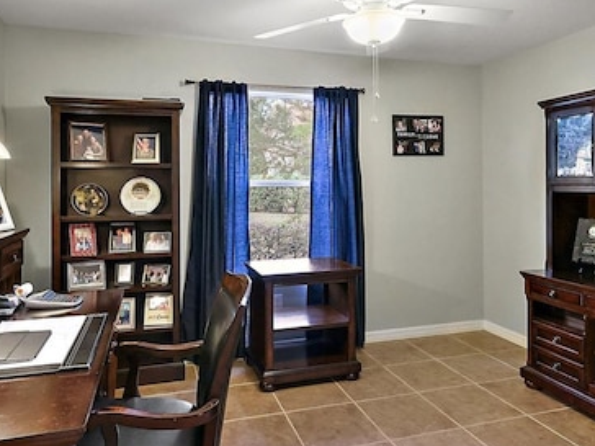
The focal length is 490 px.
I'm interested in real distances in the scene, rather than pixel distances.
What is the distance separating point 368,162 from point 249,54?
4.66 ft

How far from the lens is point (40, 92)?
3.55 meters

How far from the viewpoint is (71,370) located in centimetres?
164

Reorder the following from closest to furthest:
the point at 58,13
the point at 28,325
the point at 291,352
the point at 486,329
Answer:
the point at 28,325 → the point at 58,13 → the point at 291,352 → the point at 486,329

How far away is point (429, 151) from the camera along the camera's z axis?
4.62 metres

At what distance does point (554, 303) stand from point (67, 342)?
295 centimetres

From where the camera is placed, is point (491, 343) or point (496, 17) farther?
point (491, 343)

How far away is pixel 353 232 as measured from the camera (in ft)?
14.2

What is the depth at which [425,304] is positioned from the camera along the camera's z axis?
474 cm

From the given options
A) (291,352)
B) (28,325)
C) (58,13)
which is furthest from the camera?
(291,352)

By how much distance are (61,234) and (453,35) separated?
3.25 meters

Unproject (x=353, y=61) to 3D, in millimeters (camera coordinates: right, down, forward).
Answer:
(508, -1468, 4332)

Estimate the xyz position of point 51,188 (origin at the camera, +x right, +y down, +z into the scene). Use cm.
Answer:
(-176, -25, 347)

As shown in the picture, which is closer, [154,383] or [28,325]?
[28,325]

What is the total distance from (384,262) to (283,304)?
41.8 inches

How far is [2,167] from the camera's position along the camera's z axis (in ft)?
11.4

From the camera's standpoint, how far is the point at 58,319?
2.28 m

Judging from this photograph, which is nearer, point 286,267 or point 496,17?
point 496,17

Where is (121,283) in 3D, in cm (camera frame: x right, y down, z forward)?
(-129, 43, 362)

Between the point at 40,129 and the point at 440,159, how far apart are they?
136 inches

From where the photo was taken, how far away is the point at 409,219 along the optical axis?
15.2 feet

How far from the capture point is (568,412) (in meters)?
3.17

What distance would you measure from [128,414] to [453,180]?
3.89m
